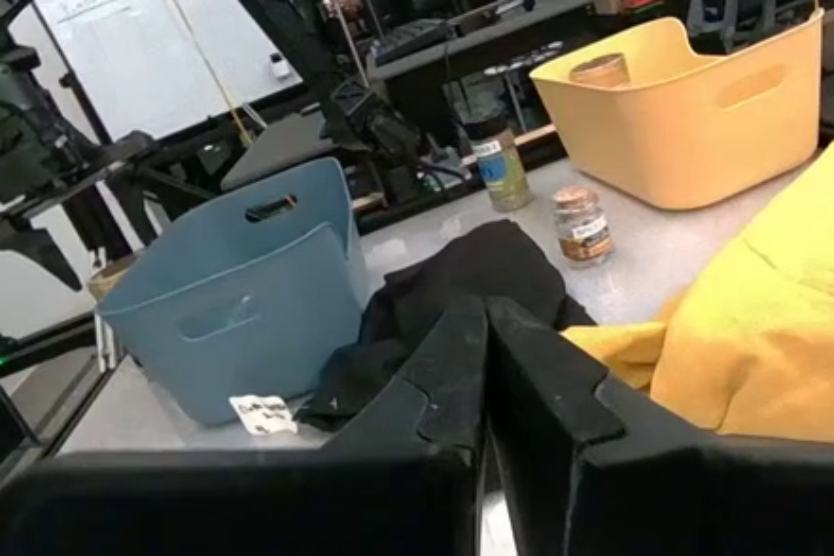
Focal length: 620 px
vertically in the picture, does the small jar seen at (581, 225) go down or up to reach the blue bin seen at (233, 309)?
down

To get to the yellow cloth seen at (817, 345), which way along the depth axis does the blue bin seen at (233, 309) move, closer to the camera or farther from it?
closer

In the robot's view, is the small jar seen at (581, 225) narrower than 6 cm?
yes

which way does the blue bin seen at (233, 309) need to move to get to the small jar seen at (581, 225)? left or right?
right

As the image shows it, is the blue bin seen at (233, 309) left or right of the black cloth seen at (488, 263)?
left

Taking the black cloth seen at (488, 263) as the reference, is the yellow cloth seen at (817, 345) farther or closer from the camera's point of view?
closer

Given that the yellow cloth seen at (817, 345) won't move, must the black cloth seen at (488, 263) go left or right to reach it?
right

